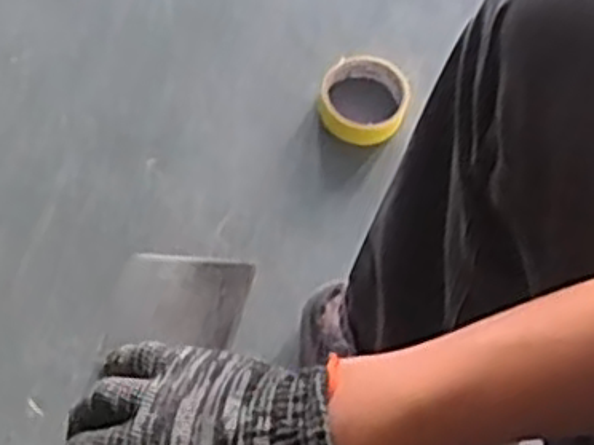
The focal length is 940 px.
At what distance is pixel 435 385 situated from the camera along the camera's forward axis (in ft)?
1.40

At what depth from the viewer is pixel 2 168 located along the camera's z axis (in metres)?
0.92

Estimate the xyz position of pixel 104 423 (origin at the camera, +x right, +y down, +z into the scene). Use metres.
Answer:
(-0.096, 0.100, 0.460)

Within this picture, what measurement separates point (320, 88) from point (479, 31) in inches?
17.80

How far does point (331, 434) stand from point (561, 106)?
20.4 centimetres

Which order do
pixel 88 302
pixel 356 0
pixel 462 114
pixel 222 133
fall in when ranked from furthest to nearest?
pixel 356 0, pixel 222 133, pixel 88 302, pixel 462 114

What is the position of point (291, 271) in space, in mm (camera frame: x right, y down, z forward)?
(-6, 47, 891)

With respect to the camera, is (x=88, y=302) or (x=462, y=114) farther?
(x=88, y=302)

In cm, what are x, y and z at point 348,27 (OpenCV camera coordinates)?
(5.5, -21.3, 103.9)

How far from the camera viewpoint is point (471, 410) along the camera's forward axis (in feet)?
1.41

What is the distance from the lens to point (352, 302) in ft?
2.38

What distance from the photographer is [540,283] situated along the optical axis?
20.18 inches

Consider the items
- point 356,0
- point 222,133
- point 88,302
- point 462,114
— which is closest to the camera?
point 462,114

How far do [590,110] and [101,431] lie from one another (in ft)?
0.95

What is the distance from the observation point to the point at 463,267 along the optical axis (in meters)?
0.58

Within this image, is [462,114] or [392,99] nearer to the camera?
[462,114]

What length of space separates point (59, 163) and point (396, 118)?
0.34 metres

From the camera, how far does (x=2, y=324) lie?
826mm

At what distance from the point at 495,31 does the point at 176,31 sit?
53.9 centimetres

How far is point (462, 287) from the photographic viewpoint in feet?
1.95

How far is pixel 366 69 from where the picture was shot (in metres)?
0.99

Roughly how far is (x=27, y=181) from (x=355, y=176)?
0.33 m
